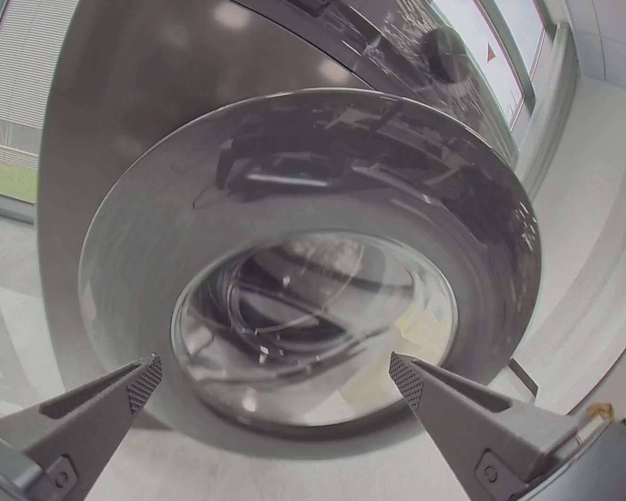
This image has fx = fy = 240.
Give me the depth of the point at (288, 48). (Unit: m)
0.141 m
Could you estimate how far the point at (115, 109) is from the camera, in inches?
4.6 in
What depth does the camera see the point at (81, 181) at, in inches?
5.1 in
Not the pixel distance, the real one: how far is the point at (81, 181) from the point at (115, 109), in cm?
6.3 cm
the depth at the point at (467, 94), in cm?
22.2 cm
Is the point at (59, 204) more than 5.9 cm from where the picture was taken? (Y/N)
Y
